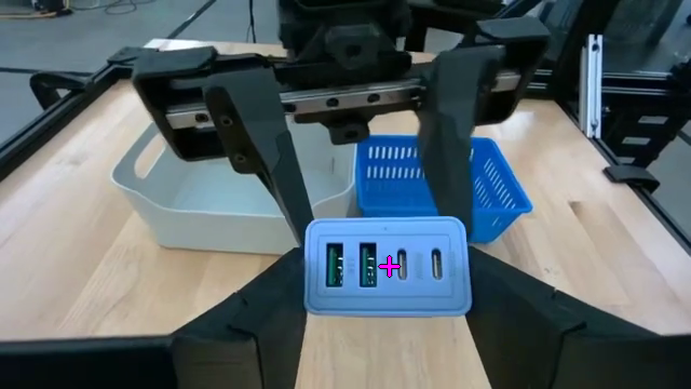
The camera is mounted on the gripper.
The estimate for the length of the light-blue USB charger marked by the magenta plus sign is 4 cm.
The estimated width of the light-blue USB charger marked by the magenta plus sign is 3 cm.
